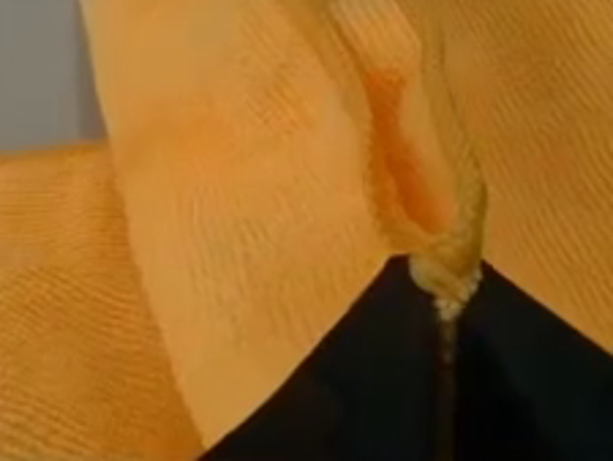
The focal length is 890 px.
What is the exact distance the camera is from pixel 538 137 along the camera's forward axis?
19.0 cm

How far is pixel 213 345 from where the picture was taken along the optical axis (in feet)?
0.471

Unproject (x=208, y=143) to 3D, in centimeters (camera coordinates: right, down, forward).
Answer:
(-1.7, -1.6, 16.0)

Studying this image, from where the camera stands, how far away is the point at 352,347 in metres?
0.079

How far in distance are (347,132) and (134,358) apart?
0.072 meters

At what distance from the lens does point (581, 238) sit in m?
0.173

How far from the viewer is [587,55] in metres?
0.194

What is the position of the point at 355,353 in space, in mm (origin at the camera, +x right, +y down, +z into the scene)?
(4, 10, 78)

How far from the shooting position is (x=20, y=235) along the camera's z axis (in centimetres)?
21.7

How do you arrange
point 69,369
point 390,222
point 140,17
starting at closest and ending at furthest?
1. point 390,222
2. point 69,369
3. point 140,17

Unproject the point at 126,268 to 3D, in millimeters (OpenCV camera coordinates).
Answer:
(-40, 8, 204)

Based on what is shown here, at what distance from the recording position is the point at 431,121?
136mm

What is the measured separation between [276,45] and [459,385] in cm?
8.3

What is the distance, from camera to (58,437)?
156 millimetres

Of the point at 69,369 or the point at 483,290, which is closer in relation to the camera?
the point at 483,290

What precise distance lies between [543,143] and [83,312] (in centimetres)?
10.3

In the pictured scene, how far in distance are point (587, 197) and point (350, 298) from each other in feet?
0.249

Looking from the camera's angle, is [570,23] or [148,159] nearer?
[148,159]

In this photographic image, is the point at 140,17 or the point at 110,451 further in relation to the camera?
the point at 140,17

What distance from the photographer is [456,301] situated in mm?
92

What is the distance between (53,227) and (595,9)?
140mm

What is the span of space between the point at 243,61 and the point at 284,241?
0.132 feet

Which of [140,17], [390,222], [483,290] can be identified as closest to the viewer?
[483,290]
